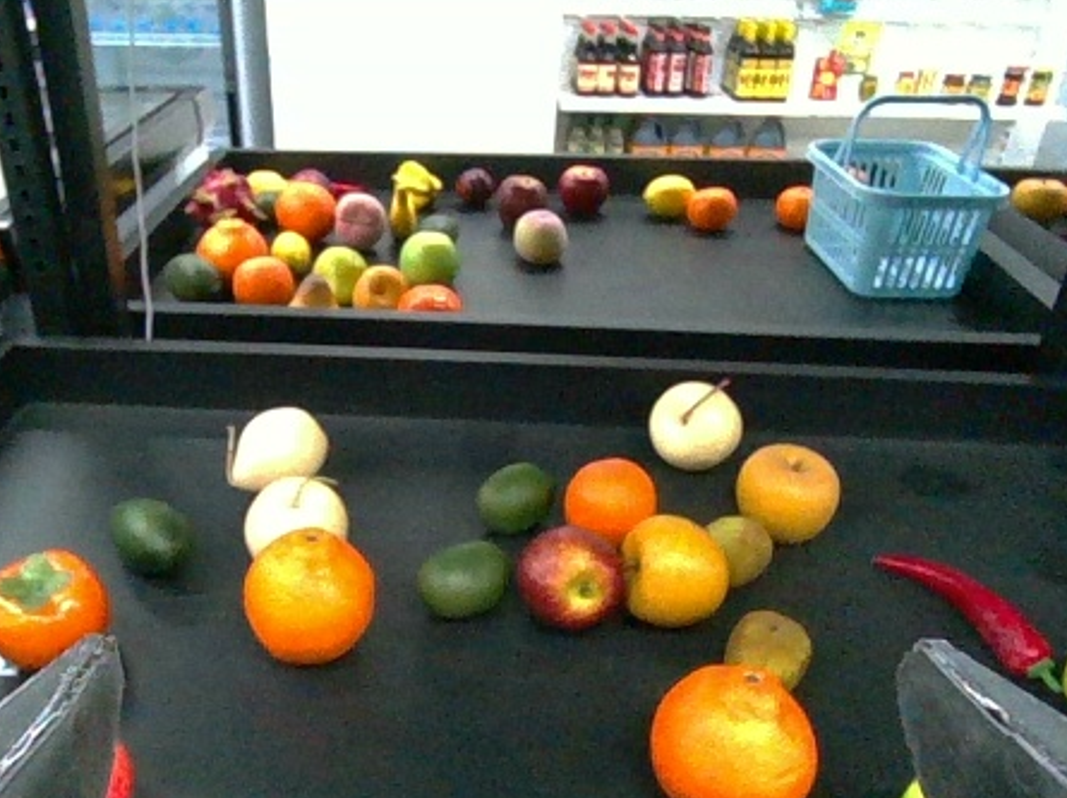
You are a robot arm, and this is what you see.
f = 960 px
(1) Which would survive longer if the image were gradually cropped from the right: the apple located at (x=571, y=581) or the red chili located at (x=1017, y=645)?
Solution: The apple.
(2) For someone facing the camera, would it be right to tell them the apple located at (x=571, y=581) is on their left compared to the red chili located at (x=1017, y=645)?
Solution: No.
